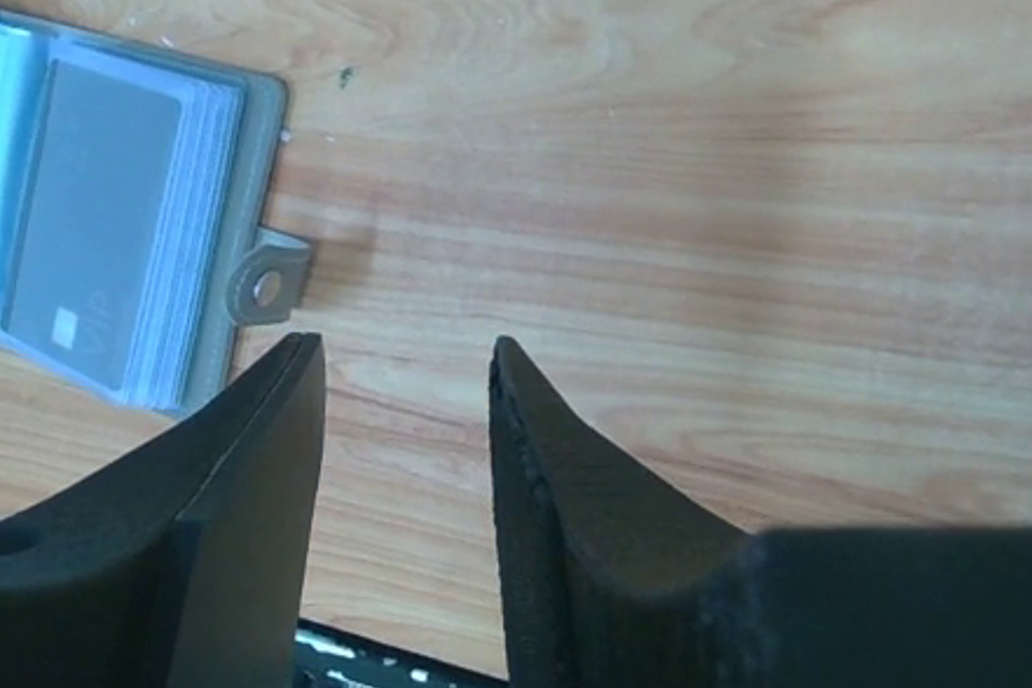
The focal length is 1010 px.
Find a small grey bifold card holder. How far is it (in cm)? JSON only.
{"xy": [50, 153], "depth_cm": 29.6}
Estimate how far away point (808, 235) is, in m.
0.234
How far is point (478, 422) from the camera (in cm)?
26.7
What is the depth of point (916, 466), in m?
0.229
